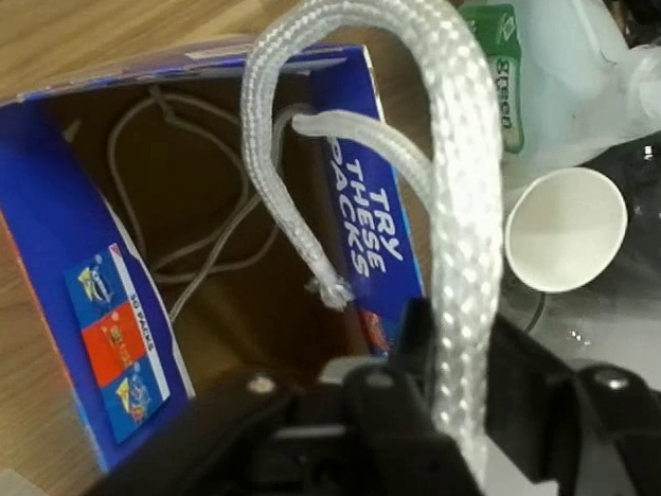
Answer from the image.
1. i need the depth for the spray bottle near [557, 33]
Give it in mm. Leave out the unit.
470
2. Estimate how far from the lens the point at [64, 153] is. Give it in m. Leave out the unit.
0.358
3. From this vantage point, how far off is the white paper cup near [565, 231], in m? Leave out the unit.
0.561
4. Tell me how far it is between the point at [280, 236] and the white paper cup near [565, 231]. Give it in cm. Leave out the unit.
20.6
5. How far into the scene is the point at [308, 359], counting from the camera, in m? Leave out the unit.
0.610
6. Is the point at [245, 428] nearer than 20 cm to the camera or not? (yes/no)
yes
